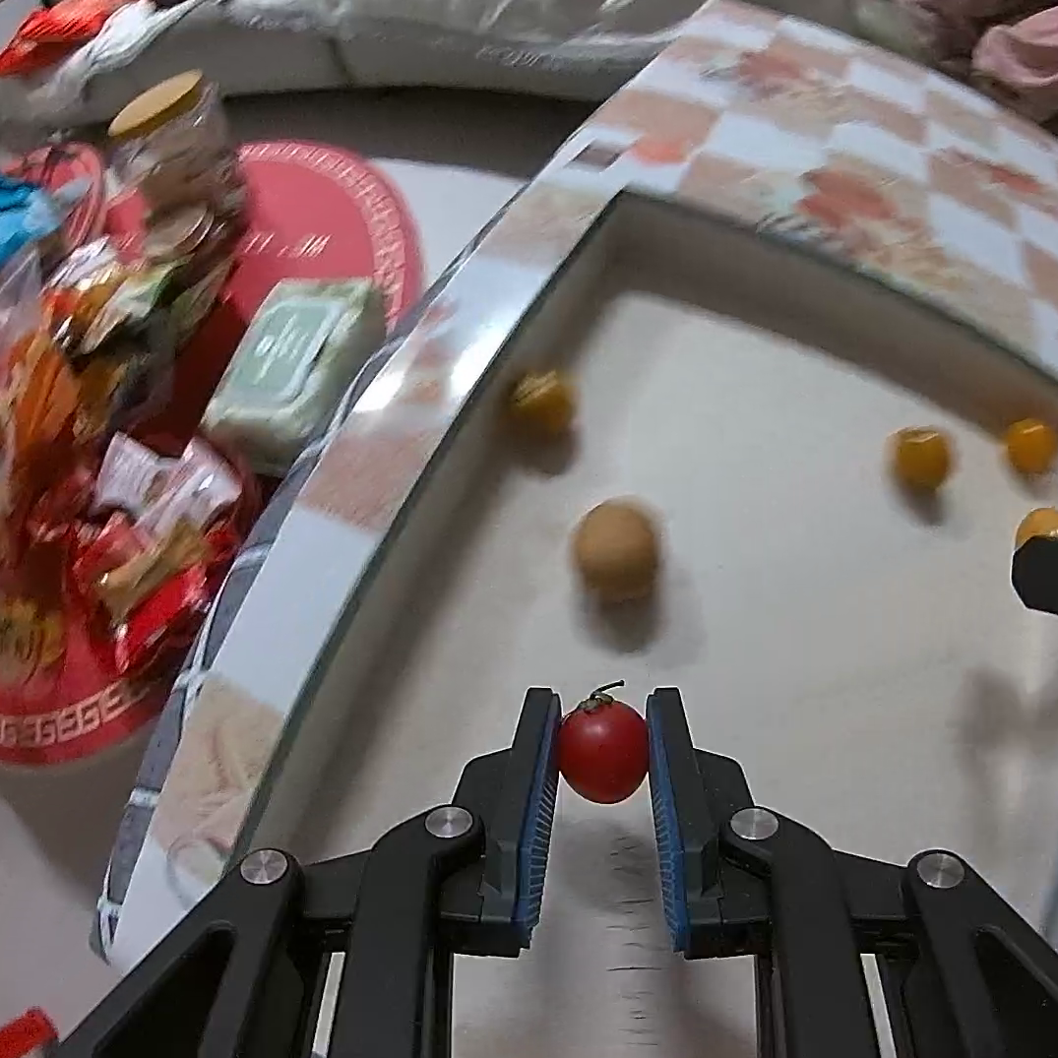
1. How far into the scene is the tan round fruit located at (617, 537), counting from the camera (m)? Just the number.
0.156
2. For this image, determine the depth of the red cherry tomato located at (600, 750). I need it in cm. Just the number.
11.1
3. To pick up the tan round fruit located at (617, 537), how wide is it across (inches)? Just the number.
0.9
